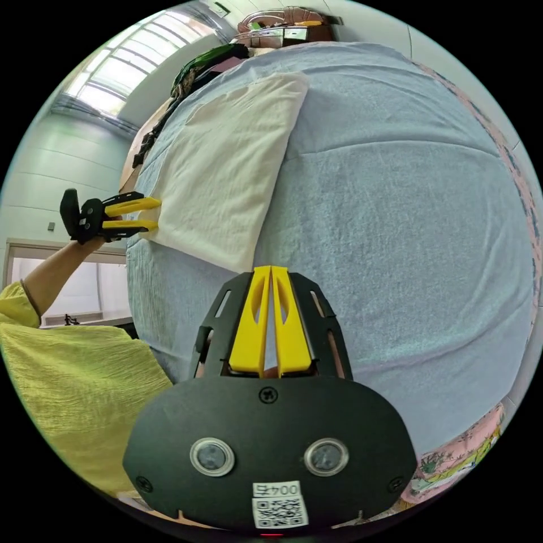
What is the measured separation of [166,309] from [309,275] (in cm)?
26.6

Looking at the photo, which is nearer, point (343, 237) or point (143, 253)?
point (343, 237)

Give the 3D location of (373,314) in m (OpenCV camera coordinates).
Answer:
(0.104, 0.041, 0.141)

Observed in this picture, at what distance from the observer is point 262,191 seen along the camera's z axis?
0.554 ft

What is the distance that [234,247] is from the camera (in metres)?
0.18

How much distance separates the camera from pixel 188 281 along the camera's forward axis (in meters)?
0.23

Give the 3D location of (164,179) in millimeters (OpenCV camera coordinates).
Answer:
(-219, -194, 239)

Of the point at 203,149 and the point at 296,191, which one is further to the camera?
the point at 203,149

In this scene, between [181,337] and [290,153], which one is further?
[181,337]

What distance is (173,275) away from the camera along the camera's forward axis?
0.24m

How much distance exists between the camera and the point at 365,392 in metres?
0.04

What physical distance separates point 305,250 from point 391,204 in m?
0.11

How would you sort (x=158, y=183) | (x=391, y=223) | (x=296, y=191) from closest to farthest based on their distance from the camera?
(x=391, y=223) → (x=296, y=191) → (x=158, y=183)

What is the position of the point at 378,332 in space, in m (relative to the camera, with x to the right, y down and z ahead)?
(0.112, 0.061, 0.138)

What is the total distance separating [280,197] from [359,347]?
0.636 feet

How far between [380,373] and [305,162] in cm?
26.8

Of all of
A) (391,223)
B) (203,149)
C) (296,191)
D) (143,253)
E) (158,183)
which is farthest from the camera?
(143,253)

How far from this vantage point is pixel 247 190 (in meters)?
0.17

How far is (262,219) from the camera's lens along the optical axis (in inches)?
6.89

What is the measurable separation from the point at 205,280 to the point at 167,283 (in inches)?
4.12

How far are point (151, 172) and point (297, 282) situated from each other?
518mm

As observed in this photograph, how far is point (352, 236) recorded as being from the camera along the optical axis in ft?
0.49

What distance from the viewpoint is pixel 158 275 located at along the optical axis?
0.26 metres
